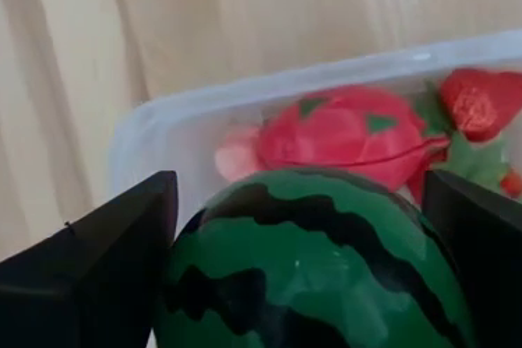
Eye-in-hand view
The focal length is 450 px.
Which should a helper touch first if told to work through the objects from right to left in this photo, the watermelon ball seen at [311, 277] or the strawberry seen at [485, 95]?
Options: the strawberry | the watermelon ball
the strawberry
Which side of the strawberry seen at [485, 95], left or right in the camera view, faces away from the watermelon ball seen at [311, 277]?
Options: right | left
right
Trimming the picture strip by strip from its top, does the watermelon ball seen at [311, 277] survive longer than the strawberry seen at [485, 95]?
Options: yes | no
yes
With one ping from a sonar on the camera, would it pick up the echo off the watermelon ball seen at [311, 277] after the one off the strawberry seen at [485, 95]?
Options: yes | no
no
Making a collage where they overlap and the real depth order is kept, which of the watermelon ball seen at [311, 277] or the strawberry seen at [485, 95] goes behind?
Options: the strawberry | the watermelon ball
the strawberry
